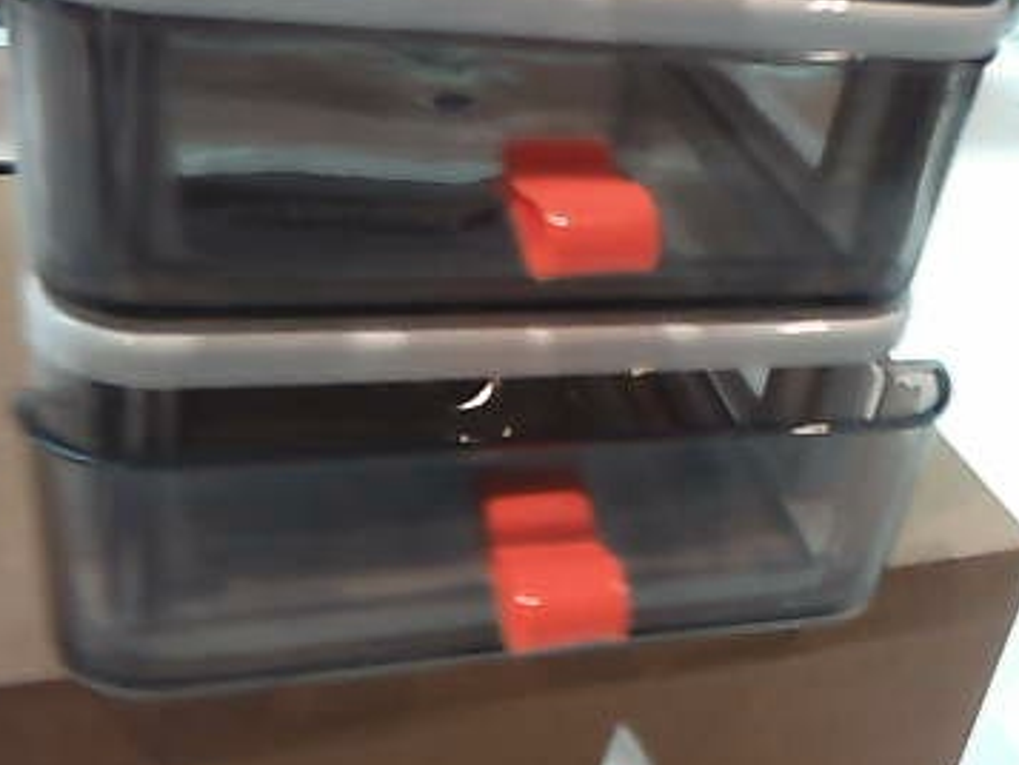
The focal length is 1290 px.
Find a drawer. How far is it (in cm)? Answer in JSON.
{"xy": [235, 532], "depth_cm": 19.0}
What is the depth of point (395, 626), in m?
0.20
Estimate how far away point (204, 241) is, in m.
0.17
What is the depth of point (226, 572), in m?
0.19
